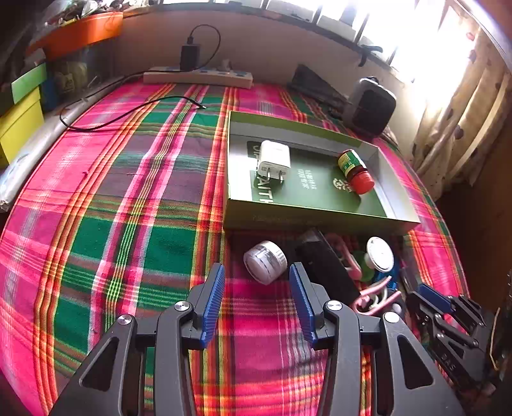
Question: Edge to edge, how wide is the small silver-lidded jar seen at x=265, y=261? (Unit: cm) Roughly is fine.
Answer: 3 centimeters.

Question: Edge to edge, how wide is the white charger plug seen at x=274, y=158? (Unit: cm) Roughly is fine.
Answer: 3 centimeters.

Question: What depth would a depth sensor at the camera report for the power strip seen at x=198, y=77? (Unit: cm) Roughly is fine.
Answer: 34 centimeters.

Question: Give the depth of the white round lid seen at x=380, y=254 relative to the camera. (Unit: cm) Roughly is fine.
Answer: 14 centimeters.

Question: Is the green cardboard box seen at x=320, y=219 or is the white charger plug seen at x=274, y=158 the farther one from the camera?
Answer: The white charger plug.

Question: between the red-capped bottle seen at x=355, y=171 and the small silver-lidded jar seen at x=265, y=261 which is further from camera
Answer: The red-capped bottle.

